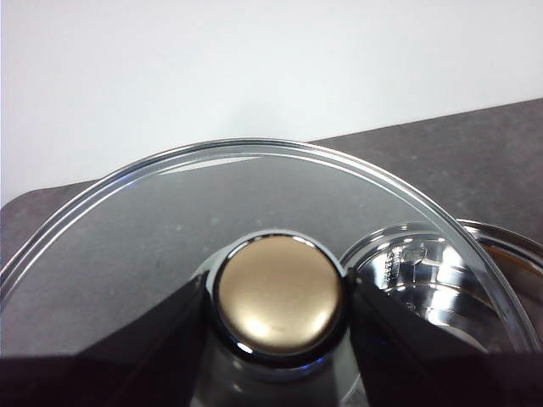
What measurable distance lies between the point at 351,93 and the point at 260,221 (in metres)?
0.35

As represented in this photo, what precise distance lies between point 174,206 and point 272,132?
0.941 ft

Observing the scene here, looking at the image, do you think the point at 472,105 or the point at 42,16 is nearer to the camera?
the point at 42,16

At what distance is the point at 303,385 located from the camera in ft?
0.39

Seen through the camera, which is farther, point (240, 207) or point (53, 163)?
point (53, 163)

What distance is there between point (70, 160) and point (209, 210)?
1.168 feet

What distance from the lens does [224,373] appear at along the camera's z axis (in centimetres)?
11.4

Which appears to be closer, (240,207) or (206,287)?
(206,287)

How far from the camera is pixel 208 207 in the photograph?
65.3 cm

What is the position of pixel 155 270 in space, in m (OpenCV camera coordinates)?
(-0.190, 0.103, 0.600)

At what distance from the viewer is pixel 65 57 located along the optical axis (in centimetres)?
67.6

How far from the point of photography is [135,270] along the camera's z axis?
59.9 cm

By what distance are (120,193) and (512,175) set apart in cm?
68.9

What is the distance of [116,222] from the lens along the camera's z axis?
628 millimetres

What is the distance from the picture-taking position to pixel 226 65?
28.47 inches

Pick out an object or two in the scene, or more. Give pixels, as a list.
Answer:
- glass lid (255,181)

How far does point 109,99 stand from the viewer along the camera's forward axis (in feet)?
2.40

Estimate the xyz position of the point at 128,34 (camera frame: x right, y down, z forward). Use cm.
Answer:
(-25.7, -29.3, 66.7)
